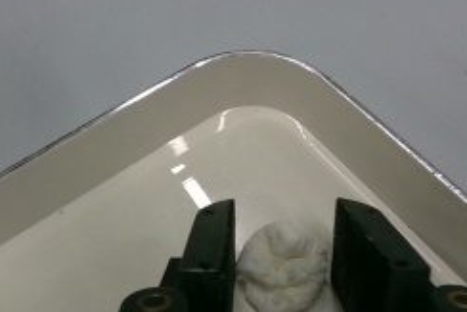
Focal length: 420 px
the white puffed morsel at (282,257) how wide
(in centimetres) 2.3 centimetres.
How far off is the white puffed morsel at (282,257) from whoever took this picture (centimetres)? 10.5 centimetres.
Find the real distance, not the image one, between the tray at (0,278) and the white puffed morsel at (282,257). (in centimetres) 8.1 centimetres.
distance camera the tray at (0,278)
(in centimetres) 11.9 centimetres.
